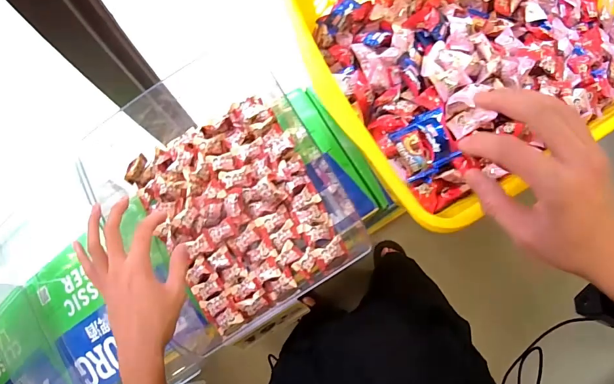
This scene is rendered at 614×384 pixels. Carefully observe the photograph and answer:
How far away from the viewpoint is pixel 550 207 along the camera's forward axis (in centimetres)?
20.8

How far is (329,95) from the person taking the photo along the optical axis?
0.338 metres

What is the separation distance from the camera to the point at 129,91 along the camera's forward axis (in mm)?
486

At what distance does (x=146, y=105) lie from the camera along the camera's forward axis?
57.1 centimetres

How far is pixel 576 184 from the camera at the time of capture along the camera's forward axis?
0.196 m

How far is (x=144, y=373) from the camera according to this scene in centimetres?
33.5

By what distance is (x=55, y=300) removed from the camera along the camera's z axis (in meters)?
0.546
